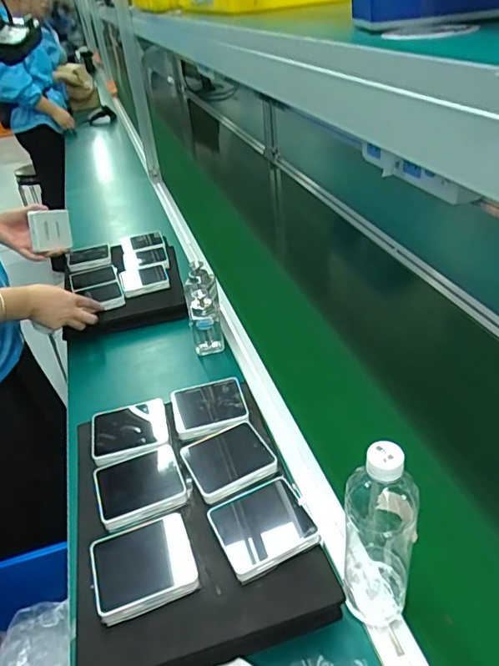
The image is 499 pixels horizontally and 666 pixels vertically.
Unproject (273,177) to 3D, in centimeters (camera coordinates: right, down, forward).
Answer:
(9.7, -63.5, 207.8)

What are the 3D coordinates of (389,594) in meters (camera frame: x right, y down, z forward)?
(0.148, 0.276, 0.538)

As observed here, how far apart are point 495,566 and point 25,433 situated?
1198mm

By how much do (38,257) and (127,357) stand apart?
12.89 inches

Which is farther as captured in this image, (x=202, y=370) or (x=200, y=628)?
(x=202, y=370)

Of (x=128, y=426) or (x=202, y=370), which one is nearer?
(x=128, y=426)

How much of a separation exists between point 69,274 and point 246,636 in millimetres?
968

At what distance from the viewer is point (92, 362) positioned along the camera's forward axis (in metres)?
0.97

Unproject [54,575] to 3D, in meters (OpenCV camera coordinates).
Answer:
(-0.316, 0.393, 0.826)

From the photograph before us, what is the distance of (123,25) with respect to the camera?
1539mm

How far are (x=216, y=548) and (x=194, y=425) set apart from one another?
0.18m

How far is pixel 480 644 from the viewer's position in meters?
0.51

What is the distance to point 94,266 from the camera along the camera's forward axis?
122.9 cm

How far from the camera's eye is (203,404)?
70.9cm

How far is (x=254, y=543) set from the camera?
0.54 meters

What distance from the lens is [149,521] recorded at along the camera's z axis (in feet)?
1.87

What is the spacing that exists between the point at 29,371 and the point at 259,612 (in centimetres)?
103.7

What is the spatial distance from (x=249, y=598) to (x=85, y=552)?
7.18 inches

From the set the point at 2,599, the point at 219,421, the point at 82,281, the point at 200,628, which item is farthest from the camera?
the point at 82,281

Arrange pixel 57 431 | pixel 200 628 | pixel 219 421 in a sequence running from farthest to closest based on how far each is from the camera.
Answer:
pixel 57 431
pixel 219 421
pixel 200 628

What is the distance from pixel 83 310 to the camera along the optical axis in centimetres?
97.6

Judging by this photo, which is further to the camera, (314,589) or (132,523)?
(132,523)

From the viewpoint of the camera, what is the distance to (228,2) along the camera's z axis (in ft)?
2.69
